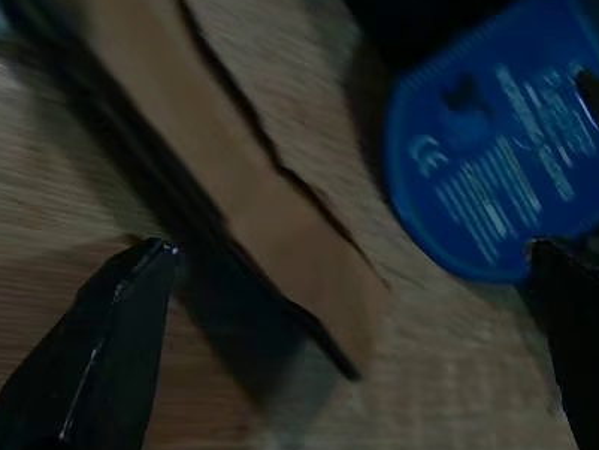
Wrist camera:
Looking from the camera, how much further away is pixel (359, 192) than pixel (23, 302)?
5.6 centimeters behind.
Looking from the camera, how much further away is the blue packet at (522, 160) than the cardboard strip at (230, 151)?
5.3 centimeters behind.
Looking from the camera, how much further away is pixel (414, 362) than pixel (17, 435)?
8.7 centimeters behind.
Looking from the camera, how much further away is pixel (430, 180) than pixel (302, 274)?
4.4 centimeters behind.
